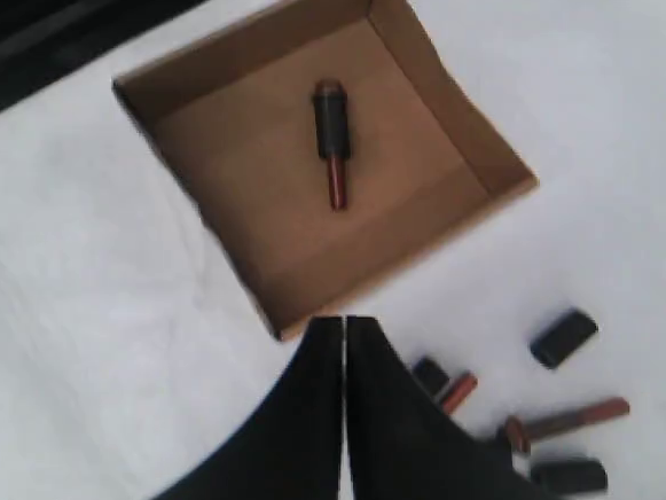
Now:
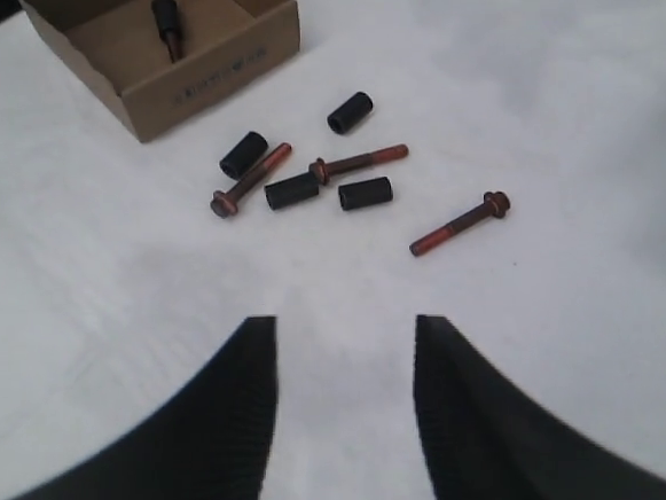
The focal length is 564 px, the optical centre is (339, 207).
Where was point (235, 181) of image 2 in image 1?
hidden
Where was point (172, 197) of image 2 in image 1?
hidden
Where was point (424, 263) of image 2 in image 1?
out of view
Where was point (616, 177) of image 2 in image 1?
out of view
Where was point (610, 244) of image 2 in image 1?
out of view
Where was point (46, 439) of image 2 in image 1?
out of view
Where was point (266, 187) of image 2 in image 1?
hidden
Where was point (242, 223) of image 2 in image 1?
hidden
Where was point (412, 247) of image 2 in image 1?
out of view
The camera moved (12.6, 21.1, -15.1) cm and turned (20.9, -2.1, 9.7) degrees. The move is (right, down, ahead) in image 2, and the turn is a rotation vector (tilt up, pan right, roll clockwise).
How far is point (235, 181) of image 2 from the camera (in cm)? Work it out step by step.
Same point in image 1: hidden, so can't triangulate
Estimated depth ≈ 39.3 cm
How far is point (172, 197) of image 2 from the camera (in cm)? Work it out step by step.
Same point in image 1: hidden, so can't triangulate
Estimated depth ≈ 38.6 cm
